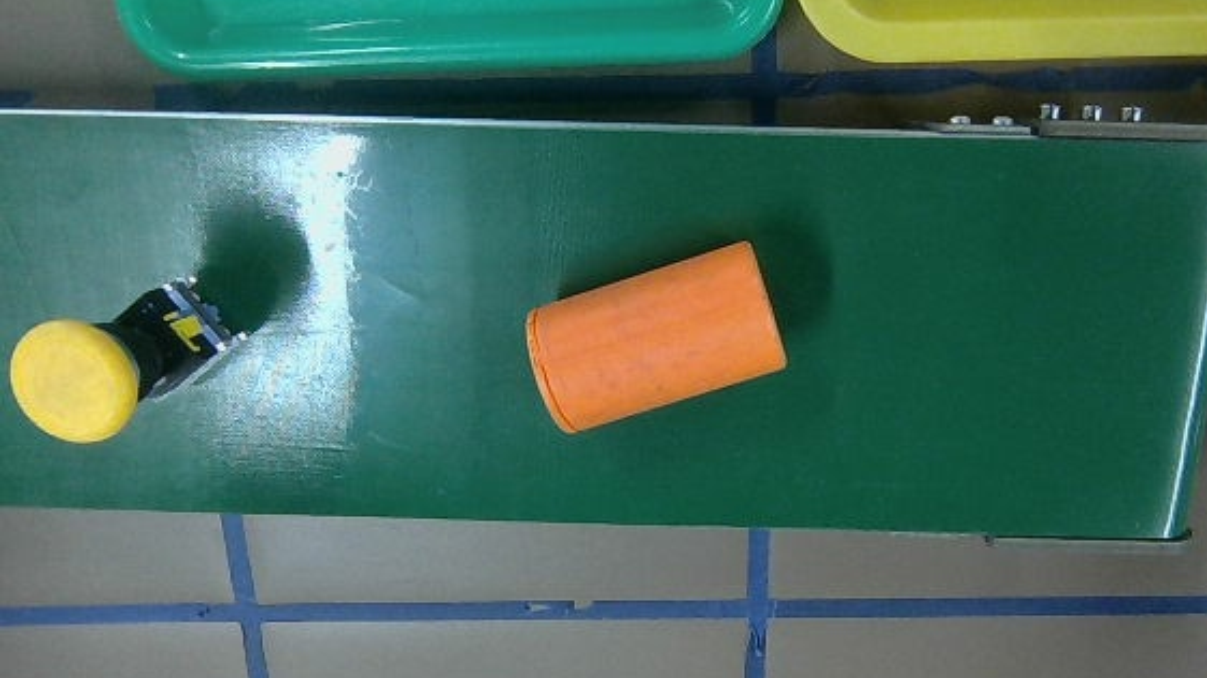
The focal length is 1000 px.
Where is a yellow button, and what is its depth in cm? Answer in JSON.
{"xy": [74, 377], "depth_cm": 30.9}
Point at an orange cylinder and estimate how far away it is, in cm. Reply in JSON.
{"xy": [680, 330], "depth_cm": 33.5}
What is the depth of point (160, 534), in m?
0.470
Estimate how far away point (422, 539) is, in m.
0.469
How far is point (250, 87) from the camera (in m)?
0.406
